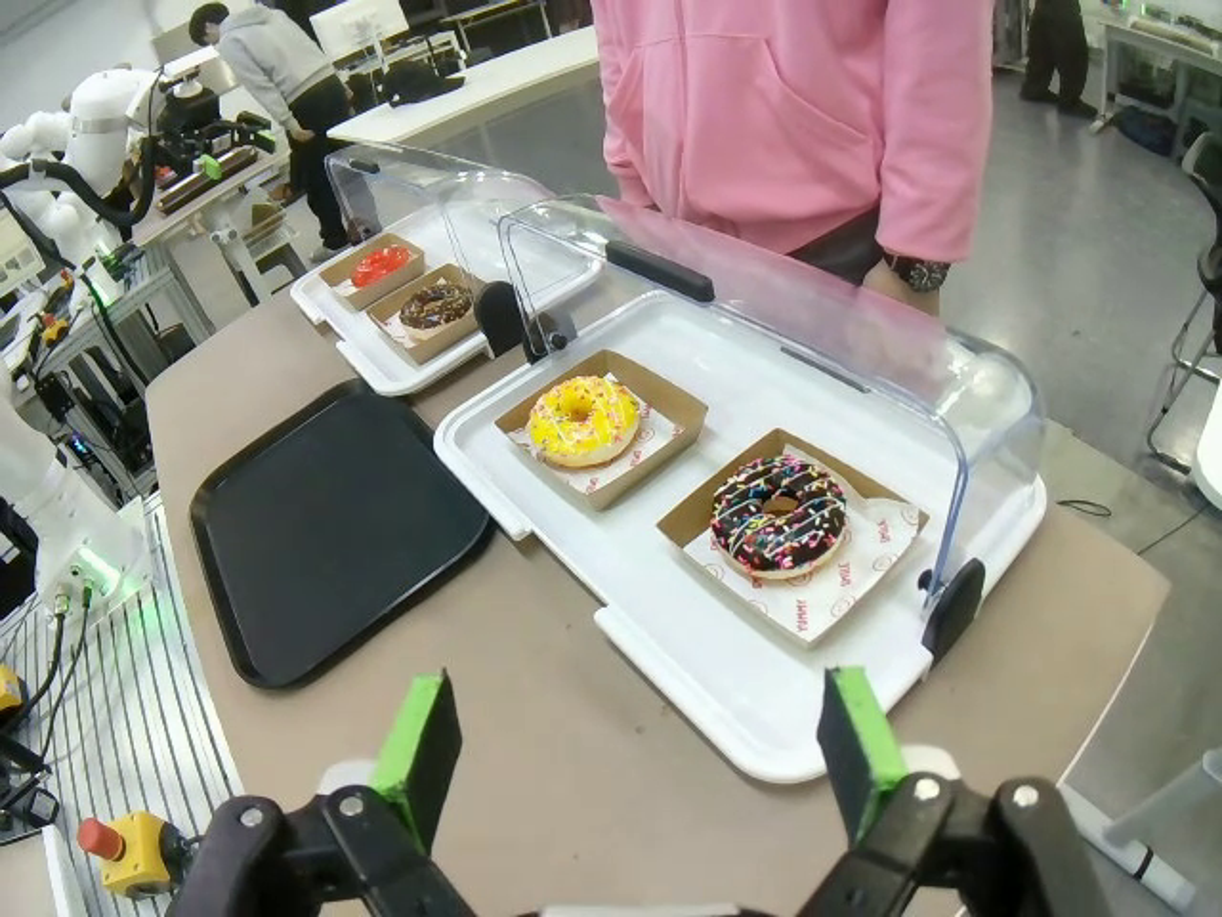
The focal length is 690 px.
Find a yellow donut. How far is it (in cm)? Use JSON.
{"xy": [583, 421], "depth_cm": 56.6}
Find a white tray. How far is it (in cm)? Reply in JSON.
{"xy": [749, 686], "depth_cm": 39.3}
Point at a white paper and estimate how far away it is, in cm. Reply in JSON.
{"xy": [808, 602], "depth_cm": 43.2}
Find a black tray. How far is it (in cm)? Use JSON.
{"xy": [325, 526], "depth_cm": 60.1}
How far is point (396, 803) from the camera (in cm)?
9.8
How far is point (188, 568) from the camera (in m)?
0.61
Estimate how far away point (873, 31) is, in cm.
45.1
